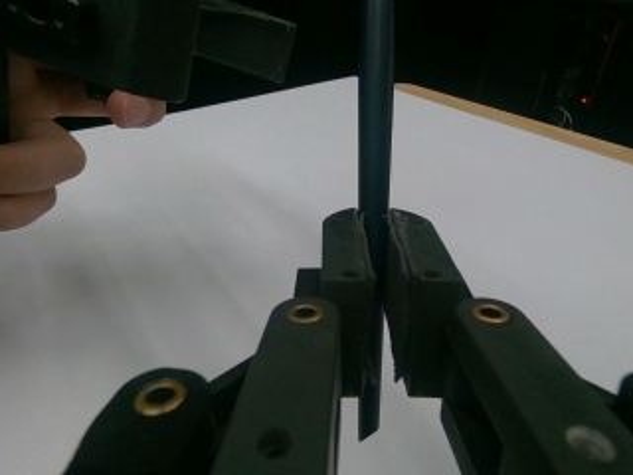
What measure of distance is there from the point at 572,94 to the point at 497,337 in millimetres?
2064

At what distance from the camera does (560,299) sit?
0.711ft

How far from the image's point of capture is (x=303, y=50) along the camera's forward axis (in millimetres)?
1361

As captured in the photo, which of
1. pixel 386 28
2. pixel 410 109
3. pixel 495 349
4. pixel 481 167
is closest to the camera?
pixel 495 349

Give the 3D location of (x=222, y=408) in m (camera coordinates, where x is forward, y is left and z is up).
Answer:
(0.065, 0.014, -0.025)

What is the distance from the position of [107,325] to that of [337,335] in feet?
0.59

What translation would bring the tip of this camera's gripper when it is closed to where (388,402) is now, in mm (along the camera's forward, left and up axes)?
(58, -14, -59)

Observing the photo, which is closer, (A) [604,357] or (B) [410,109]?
(A) [604,357]

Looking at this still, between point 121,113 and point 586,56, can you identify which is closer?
point 121,113

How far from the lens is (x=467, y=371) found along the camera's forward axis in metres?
0.06

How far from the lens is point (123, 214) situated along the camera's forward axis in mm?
297

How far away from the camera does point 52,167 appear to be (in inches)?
7.27

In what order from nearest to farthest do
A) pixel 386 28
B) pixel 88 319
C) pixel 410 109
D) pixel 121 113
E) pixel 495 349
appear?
1. pixel 495 349
2. pixel 386 28
3. pixel 121 113
4. pixel 88 319
5. pixel 410 109

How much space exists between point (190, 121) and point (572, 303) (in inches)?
15.10

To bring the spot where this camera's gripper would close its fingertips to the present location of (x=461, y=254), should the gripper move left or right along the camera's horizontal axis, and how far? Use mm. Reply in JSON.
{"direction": "right", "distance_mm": 72}

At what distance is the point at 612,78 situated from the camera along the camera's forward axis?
1.61 metres

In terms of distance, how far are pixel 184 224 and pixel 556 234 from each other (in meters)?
0.24

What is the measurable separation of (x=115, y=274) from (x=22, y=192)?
0.238 feet

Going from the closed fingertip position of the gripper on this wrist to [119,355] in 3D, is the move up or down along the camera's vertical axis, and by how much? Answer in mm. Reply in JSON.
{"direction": "down", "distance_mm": 46}

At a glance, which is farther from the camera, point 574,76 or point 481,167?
point 574,76

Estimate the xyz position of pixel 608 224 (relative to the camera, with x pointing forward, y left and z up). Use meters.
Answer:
(0.276, -0.196, 0.009)

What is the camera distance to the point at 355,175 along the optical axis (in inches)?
13.57

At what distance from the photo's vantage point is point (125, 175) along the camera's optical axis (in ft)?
1.14

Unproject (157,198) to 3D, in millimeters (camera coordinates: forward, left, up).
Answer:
(315, 114, 28)

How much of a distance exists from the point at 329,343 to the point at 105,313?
188mm

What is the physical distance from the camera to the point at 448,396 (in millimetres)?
76

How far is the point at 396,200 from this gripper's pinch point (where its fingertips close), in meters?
0.20
